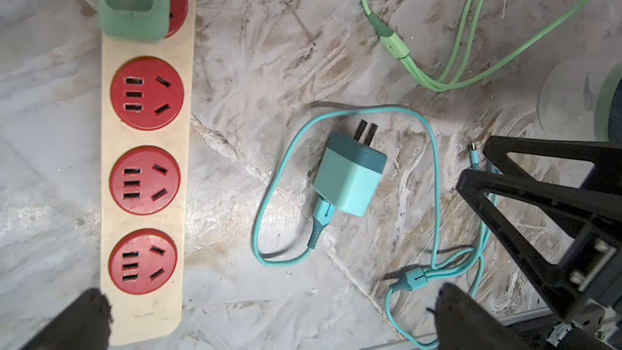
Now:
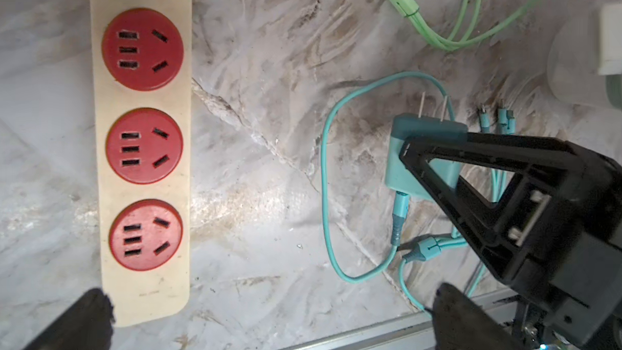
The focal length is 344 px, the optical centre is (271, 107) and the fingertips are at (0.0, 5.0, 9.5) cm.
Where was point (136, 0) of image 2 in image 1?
[142, 50]
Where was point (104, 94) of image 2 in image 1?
[109, 134]
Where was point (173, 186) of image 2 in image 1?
[170, 217]
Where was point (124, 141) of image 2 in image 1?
[126, 176]
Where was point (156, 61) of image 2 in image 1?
[158, 104]
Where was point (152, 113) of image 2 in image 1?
[153, 150]
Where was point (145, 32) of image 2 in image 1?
[149, 78]
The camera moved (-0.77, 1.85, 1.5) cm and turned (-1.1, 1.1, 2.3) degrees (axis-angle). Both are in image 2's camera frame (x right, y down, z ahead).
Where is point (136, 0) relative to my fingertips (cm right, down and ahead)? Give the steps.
Match in image 1: (142, 50)
Lens distortion: small
With the camera's turn undone = (142, 50) rotated by (1.1, -1.1, -2.3) degrees = (132, 48)
Parallax in y = 48 - 0 = 48 px
Pixels from centre = 48 - 107 = -59 px
Depth = (focal length × move down - pixels from centre × move ahead) / parallax = (344 × 1.85 - (-59) × 1.5) / 48 = (636.4 - (-88.5)) / 48 = 724.9 / 48 = 15.1 cm
Right of the camera ≈ -5.9 cm
Down from the camera ≈ -4.4 cm
From the fingertips = (right, down, depth) - fingertips = (-5.9, -4.4, 15.1) - (0.0, 5.0, 9.5) = (-5.9, -9.4, 5.6) cm
Is that point where the fingertips would close? no
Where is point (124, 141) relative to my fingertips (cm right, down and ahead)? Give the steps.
Match in image 1: (126, 176)
Lens distortion: small, but non-square pixels can throw off triangulation
Depth ≈ 16.6 cm
Right of the camera = (x - centre x) × depth / focal length = (124 - 271) × 16.6 / 344 = -7.1 cm
Down from the camera = (y - centre y) × depth / focal length = (141 - 107) × 16.6 / 344 = 1.6 cm
From the fingertips = (right, down, depth) - fingertips = (-7.1, 1.6, 16.6) - (0.0, 5.0, 9.5) = (-7.1, -3.4, 7.1) cm
Is that point where the fingertips would close? no
